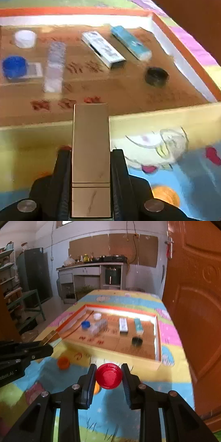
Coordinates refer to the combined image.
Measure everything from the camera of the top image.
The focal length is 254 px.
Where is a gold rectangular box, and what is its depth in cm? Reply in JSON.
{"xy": [91, 151], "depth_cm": 11.6}
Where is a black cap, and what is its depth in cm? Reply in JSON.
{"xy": [157, 76], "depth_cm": 31.6}
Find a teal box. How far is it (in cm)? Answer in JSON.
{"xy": [131, 42], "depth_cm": 37.0}
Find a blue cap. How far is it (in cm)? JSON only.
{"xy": [14, 67], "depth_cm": 28.7}
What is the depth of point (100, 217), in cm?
9.8
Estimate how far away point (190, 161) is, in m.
0.244
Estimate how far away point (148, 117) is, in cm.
24.0
